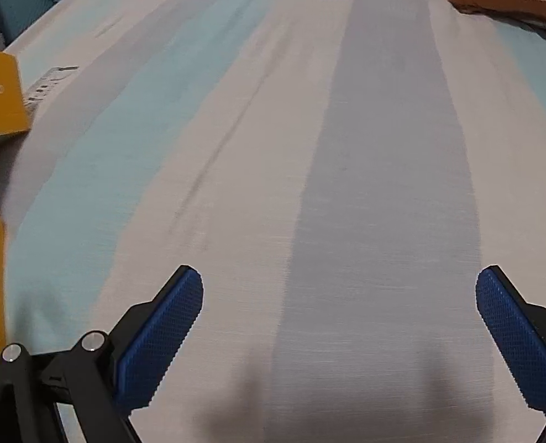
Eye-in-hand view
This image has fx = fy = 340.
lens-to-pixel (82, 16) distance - 68 cm
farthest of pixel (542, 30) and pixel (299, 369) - Pixel (542, 30)
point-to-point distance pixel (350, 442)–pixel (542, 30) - 77 cm
